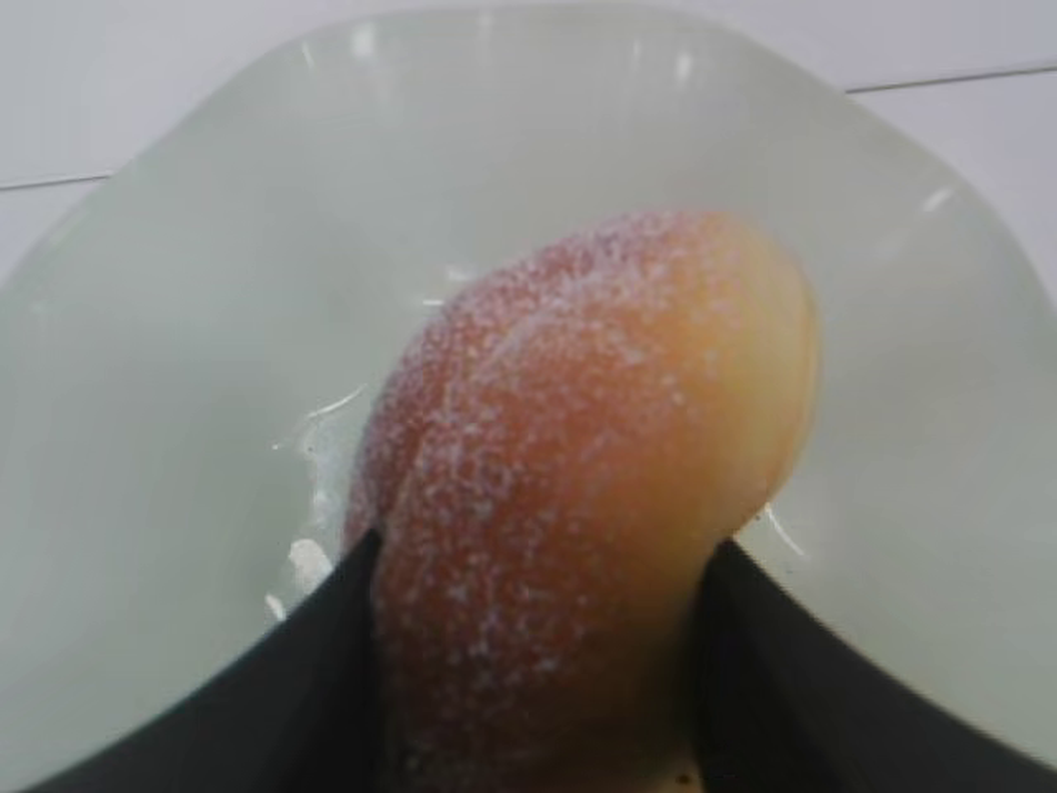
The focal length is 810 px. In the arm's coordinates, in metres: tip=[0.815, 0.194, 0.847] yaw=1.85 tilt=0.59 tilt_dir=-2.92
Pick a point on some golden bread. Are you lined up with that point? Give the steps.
Golden bread: at (578, 496)
Going straight down, the gripper lands at: (545, 584)
Gap right in the picture ≈ 0.002 m
Gap up in the picture ≈ 0.010 m
Picture right, in the arm's axes = (cos(yaw), sin(yaw)) = (cos(1.85), sin(1.85)) = (-0.276, 0.961)
Picture up, in the arm's axes = (-sin(yaw), cos(yaw)) = (-0.961, -0.276)
Move = gap right * picture right + gap up * picture up = 0.002 * (-0.276, 0.961) + 0.010 * (-0.961, -0.276) = (-0.010, -0.001) m
Goal = tip + move = (0.815, 0.194) + (-0.010, -0.001) = (0.805, 0.193) m
Length of the move = sqrt((-0.010)^2 + (-0.001)^2) = 0.010 m
Lined up (within 0.02 m)? 0.010 < 0.02, so yes
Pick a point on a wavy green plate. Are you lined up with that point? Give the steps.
Wavy green plate: at (165, 331)
Going straight down, the gripper lands at: (545, 584)
Gap right in the picture ≈ -0.076 m
Gap up in the picture ≈ 0.048 m
Picture right, in the arm's axes = (cos(yaw), sin(yaw)) = (cos(1.85), sin(1.85)) = (-0.276, 0.961)
Picture up, in the arm's axes = (-sin(yaw), cos(yaw)) = (-0.961, -0.276)
Move = gap right * picture right + gap up * picture up = -0.076 * (-0.276, 0.961) + 0.048 * (-0.961, -0.276) = (-0.025, -0.086) m
Goal = tip + move = (0.815, 0.194) + (-0.025, -0.086) = (0.790, 0.108) m
Length of the move = sqrt((-0.025)^2 + (-0.086)^2) = 0.090 m
Lined up (within 0.02 m)? 0.090 >= 0.02, so no
